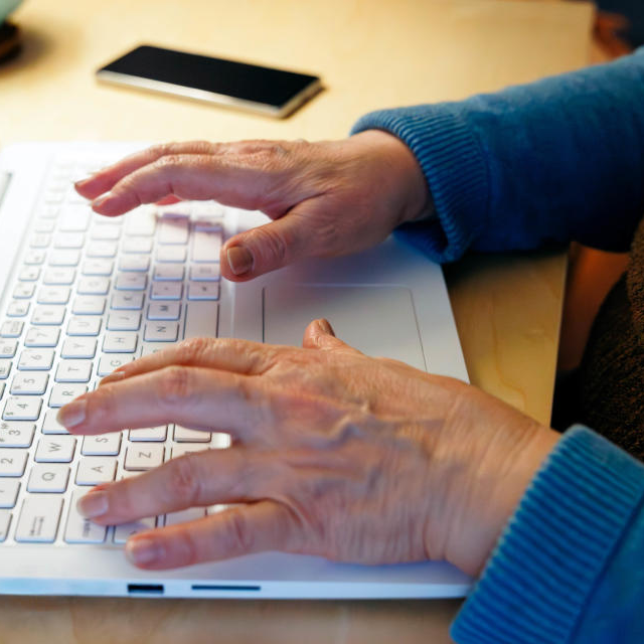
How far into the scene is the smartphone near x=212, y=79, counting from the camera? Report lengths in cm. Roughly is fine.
68 centimeters.
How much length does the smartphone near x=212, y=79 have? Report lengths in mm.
130 millimeters.
